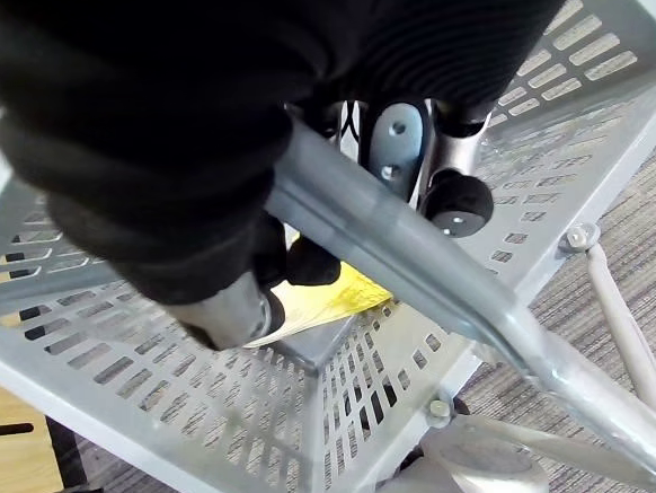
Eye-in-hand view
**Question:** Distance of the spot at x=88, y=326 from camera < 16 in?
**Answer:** yes

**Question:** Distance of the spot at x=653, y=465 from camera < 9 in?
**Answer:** yes

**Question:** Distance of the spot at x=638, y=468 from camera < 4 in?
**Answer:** no

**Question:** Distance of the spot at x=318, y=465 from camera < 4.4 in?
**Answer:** no

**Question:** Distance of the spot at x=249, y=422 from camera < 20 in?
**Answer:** yes

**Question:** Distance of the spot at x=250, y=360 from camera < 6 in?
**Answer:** no

